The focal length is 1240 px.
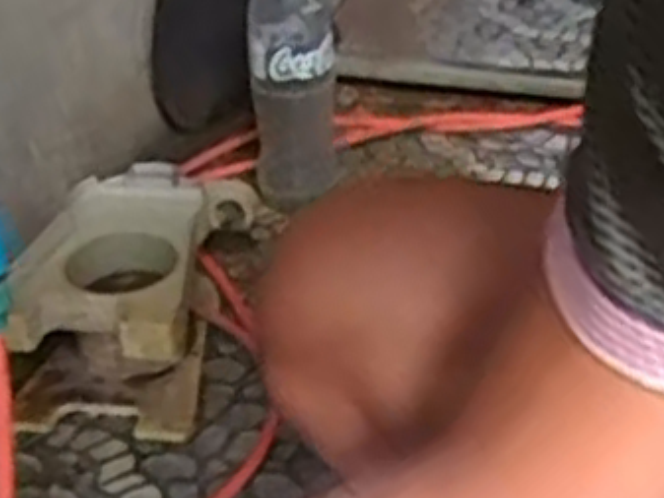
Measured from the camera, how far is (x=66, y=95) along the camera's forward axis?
3.601 feet

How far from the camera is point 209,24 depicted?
133.6 centimetres

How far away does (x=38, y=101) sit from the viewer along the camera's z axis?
3.467ft

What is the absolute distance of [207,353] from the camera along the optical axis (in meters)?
1.105

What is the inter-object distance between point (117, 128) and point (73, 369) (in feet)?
0.837

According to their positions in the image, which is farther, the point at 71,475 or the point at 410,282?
the point at 71,475

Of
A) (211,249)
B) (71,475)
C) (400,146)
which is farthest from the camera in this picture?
(400,146)

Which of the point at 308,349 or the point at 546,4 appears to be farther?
the point at 546,4

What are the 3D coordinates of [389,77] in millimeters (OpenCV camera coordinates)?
(70, -210, 1509)

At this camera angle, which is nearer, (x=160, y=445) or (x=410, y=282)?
(x=410, y=282)

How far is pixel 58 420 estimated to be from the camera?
101.8cm

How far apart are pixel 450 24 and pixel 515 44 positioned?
0.102m

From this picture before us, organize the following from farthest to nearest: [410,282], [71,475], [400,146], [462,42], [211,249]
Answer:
[462,42], [400,146], [211,249], [71,475], [410,282]

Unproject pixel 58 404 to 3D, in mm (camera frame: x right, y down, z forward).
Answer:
(-229, 130, 1032)

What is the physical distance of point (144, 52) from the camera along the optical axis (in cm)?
122.3

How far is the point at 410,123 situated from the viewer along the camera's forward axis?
1.401 m

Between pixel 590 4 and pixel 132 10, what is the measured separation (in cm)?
76.3

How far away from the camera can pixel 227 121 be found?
1486mm

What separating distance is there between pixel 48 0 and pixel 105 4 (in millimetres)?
100

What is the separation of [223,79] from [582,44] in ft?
1.601

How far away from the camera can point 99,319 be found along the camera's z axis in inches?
38.65

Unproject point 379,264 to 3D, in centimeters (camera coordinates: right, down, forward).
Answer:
(2.0, 0.7, 53.0)

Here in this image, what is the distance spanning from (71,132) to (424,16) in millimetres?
705
